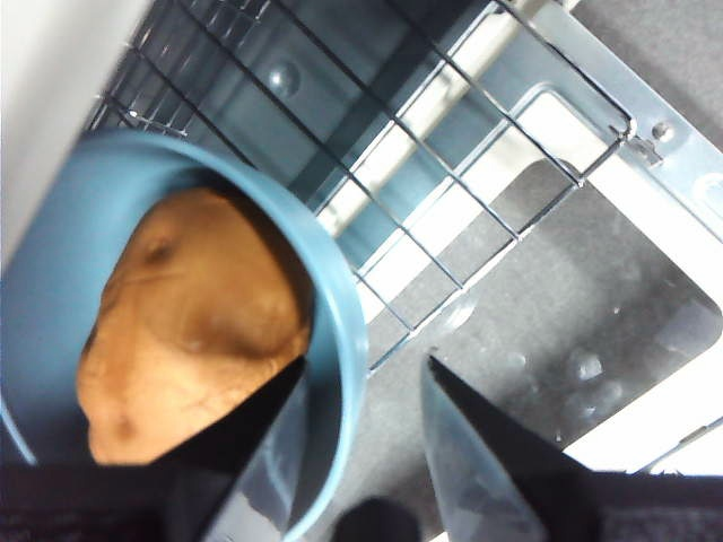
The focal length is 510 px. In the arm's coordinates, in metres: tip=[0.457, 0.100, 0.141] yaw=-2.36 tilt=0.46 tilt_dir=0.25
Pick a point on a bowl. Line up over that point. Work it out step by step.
Bowl: pixel (340, 306)
Going straight down, the gripper lands at: (370, 367)
Gap right in the picture ≈ -0.004 m
Gap up in the picture ≈ 0.018 m
Picture right, in the arm's axes = (cos(yaw), sin(yaw)) = (cos(-2.36), sin(-2.36)) = (-0.710, -0.704)
Picture up, in the arm's axes = (-sin(yaw), cos(yaw)) = (0.704, -0.710)
Move = gap right · picture right + gap up · picture up = -0.004 · (-0.710, -0.704) + 0.018 · (0.704, -0.710) = (0.016, -0.010) m
Target = tip + move = (0.457, 0.100) + (0.016, -0.010) = (0.473, 0.090) m
Length of the move = √(0.016² + (-0.010)²) = 0.019 m
Lined up already (within 0.02 m)? 0.019 < 0.02, so yes
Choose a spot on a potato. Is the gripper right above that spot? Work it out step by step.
Potato: pixel (193, 328)
Going straight down, the gripper lands at: (370, 367)
Gap right in the picture ≈ -0.040 m
Gap up in the picture ≈ 0.011 m
Picture right, in the arm's axes = (cos(yaw), sin(yaw)) = (cos(-2.36), sin(-2.36)) = (-0.710, -0.704)
Picture up, in the arm's axes = (-sin(yaw), cos(yaw)) = (0.704, -0.710)
Move = gap right · picture right + gap up · picture up = -0.040 · (-0.710, -0.704) + 0.011 · (0.704, -0.710) = (0.036, 0.020) m
Target = tip + move = (0.457, 0.100) + (0.036, 0.020) = (0.493, 0.120) m
Length of the move = √(0.036² + 0.020²) = 0.041 m
Lined up (within 0.02 m)? 0.041 ≥ 0.02, so no
